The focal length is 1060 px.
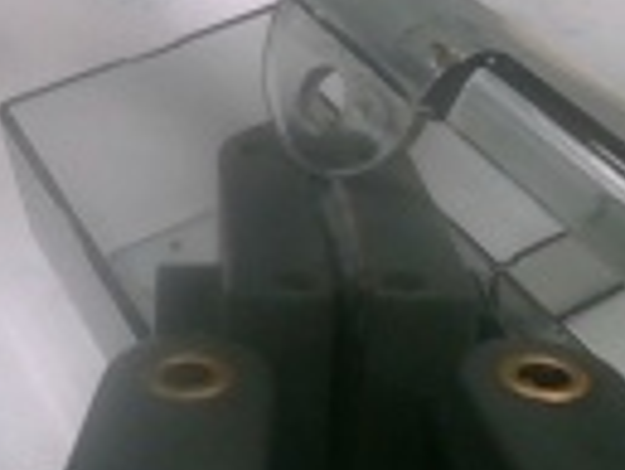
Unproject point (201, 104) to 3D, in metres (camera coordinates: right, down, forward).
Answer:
(-0.020, -0.024, 0.188)

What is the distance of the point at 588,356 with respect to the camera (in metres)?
0.07

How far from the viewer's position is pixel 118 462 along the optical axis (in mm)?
63

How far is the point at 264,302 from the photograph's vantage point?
0.08 m

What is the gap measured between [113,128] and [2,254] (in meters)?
0.05

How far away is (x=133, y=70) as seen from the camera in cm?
18.4

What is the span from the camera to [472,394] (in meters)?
0.07

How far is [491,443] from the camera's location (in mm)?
66

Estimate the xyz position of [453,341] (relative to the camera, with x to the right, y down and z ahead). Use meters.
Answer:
(0.010, 0.008, 0.079)

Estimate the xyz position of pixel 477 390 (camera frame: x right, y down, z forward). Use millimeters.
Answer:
(11, 10, 70)

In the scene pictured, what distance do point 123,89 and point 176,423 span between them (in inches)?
4.92

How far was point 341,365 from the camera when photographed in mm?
81

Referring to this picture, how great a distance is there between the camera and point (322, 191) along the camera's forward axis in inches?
3.75

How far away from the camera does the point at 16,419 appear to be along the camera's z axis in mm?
185
